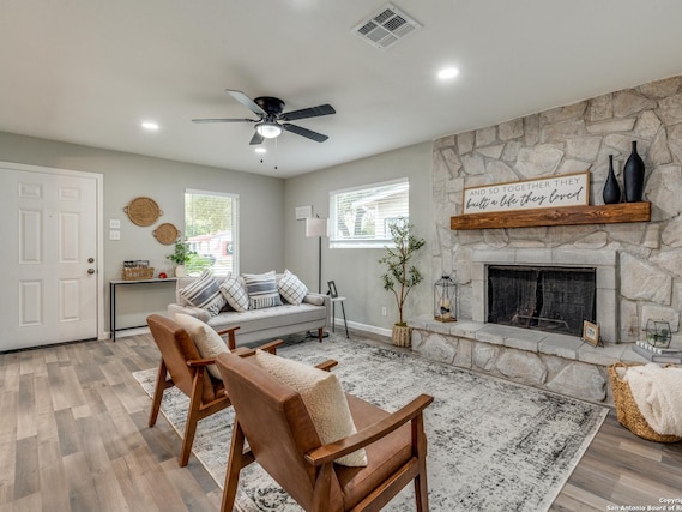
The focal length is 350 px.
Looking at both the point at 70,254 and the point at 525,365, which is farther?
the point at 70,254

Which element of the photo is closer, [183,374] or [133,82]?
[183,374]

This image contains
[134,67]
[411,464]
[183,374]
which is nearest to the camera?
[411,464]

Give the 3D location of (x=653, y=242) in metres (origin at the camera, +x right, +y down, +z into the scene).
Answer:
(2.50, -0.11, 2.94)

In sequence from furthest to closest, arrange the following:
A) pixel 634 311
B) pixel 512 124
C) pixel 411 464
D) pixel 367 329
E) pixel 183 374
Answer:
pixel 367 329 > pixel 512 124 > pixel 634 311 > pixel 183 374 > pixel 411 464

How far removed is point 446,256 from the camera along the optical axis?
13.8 feet

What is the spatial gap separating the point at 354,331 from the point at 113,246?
3483 millimetres

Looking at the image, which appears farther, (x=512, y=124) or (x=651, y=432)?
(x=512, y=124)

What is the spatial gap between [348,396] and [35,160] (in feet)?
15.2

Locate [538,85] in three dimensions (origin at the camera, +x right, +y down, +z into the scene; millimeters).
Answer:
(1593, -1378, 2919)

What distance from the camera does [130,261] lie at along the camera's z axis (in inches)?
184

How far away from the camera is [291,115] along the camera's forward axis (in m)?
2.83

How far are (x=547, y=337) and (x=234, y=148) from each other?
4063 millimetres

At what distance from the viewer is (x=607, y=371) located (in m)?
2.74

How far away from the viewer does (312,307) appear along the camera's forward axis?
177 inches

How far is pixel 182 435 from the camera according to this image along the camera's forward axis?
2245 mm

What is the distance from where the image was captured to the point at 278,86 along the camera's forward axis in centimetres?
281

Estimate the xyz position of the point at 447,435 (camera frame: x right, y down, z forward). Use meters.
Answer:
(0.69, 1.17, 2.32)

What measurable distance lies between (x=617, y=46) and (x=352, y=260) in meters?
3.62

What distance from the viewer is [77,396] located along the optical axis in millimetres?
2795

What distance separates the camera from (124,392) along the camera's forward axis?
9.44ft

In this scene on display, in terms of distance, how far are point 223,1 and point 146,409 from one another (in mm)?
2755

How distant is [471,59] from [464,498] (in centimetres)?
268
